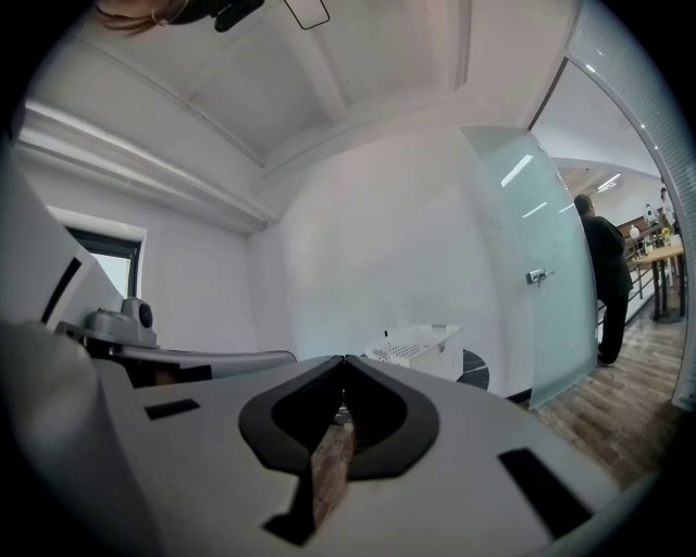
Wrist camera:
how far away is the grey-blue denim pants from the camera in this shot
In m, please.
I can't find the grey-blue denim pants in this picture.
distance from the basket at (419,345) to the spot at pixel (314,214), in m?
Best guess: 1.32 m.
